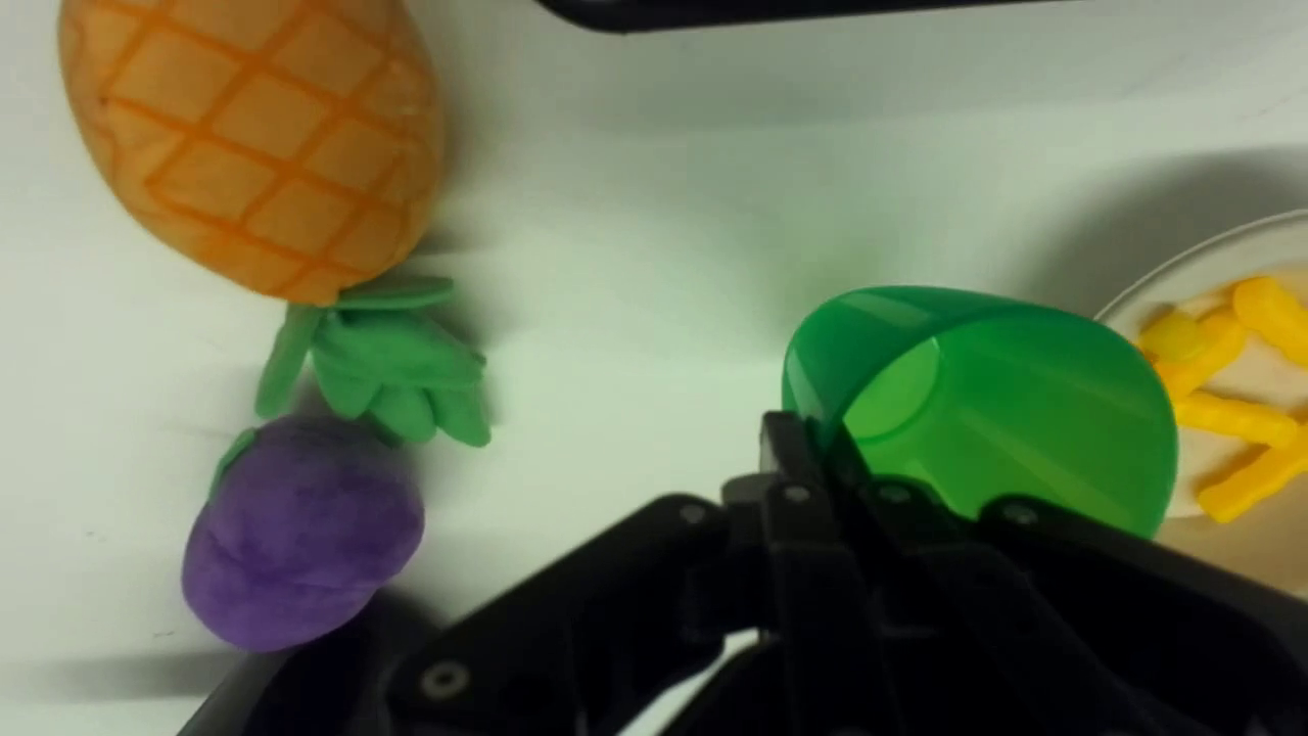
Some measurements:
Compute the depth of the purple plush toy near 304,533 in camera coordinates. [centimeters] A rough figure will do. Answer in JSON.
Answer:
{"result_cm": 23}
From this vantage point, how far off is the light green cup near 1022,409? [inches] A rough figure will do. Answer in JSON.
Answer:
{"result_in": 8}
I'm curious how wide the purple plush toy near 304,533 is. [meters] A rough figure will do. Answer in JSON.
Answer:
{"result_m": 0.08}
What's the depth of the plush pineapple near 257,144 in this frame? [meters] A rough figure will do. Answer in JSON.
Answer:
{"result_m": 0.17}
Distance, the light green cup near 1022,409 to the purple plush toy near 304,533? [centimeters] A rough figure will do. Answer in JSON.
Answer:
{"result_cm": 21}
